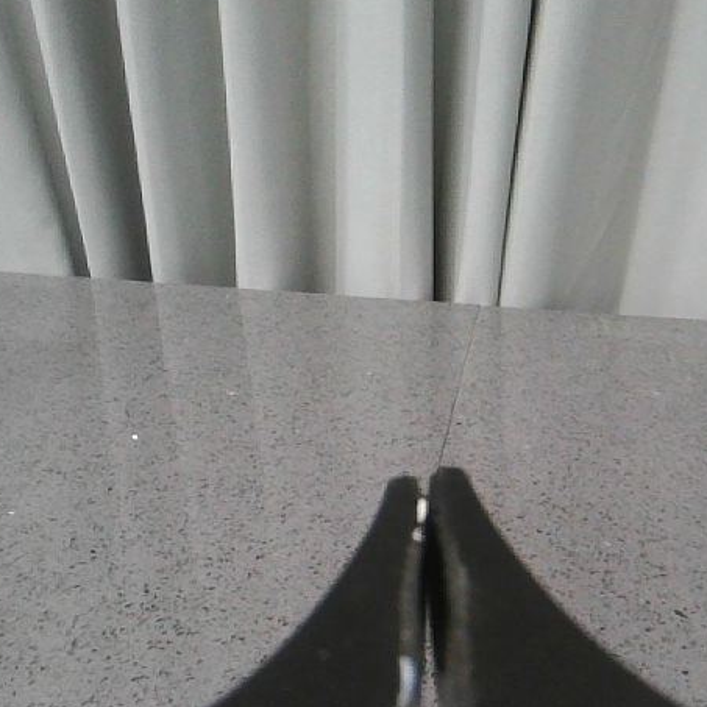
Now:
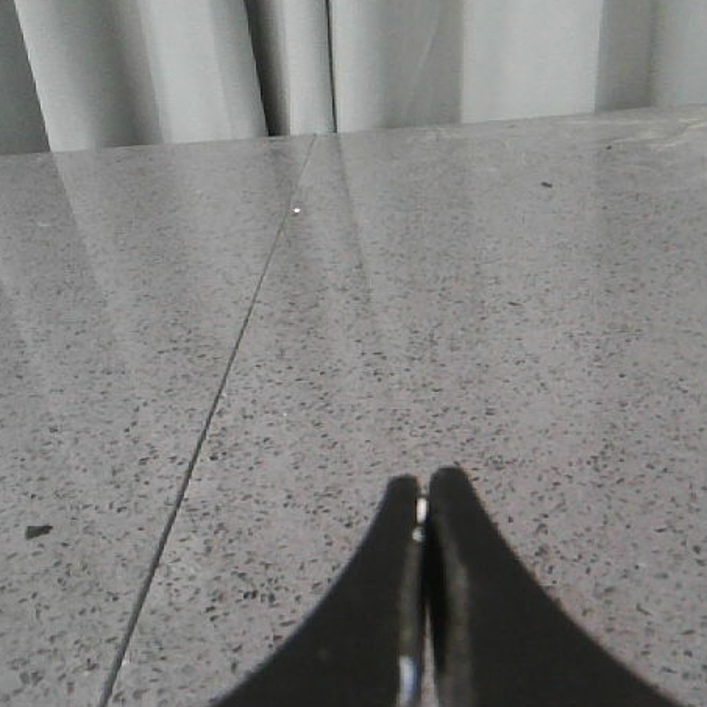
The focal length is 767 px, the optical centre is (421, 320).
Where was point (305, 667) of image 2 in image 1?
on the gripper
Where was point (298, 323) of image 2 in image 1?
hidden
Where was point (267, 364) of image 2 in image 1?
hidden
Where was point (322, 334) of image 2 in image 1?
hidden
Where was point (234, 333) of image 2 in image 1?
hidden
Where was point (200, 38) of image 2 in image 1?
[387, 211]
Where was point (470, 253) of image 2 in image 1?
[632, 520]
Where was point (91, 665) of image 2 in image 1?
out of view
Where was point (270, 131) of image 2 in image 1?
[435, 295]
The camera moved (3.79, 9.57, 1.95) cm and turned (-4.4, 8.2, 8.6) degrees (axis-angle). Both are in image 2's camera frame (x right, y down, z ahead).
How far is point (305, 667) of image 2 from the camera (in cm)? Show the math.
In image 1: it moves with the camera, so can't triangulate
Depth ~ 6.7 cm
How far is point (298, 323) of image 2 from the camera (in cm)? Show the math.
In image 1: hidden, so can't triangulate
Depth ~ 34.8 cm
